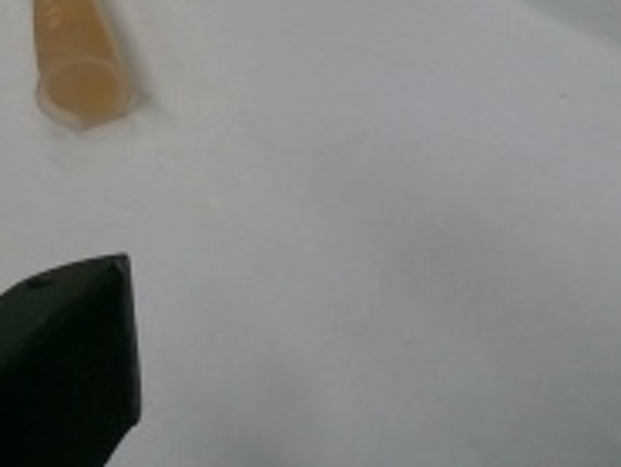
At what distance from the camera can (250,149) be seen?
17.5cm

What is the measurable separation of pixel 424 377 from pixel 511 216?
0.136 ft

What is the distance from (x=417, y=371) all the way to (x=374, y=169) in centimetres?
5.1

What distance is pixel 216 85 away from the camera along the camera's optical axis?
191 mm

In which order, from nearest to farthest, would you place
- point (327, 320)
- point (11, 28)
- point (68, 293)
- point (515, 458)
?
1. point (68, 293)
2. point (515, 458)
3. point (327, 320)
4. point (11, 28)

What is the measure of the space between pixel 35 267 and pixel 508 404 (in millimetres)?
103

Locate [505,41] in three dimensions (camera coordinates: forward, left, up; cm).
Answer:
(18.4, -5.1, 5.0)

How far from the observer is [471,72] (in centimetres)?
17.9

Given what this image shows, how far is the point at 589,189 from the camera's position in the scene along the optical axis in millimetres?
152

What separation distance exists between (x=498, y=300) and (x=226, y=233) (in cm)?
6.0

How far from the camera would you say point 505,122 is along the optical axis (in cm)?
16.8

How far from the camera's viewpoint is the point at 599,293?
0.136 m

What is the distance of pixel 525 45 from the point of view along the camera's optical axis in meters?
0.183

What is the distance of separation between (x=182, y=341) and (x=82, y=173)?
0.056m

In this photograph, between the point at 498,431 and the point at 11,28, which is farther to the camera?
the point at 11,28

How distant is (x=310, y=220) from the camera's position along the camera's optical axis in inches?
6.29

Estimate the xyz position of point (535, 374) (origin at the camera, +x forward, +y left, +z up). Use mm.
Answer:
(129, -41, -26)

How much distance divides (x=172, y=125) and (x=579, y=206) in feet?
0.324

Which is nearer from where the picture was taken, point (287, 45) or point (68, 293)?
point (68, 293)

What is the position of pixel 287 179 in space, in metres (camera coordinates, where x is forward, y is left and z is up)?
(0.167, 0.005, 0.012)

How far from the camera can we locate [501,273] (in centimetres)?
14.3

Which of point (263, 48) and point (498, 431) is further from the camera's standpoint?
point (263, 48)

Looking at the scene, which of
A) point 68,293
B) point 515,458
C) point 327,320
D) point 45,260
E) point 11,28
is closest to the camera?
point 68,293
